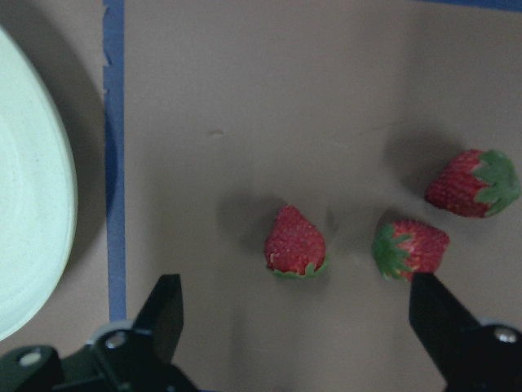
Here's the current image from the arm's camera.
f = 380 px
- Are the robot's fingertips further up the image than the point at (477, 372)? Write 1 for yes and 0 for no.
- 1.
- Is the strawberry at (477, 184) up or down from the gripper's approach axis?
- In the gripper's frame, pointing straight at the strawberry at (477, 184) requires the gripper to move up.
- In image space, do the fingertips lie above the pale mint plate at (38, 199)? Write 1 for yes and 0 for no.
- 0.
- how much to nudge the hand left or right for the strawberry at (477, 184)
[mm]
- Approximately 77 mm right.
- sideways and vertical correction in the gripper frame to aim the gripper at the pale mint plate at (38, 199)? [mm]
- It's 123 mm left and 30 mm up in the gripper's frame.
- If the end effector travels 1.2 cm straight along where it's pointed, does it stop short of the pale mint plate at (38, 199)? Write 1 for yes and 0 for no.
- 1
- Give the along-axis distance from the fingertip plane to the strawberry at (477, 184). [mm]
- Around 13 mm forward.
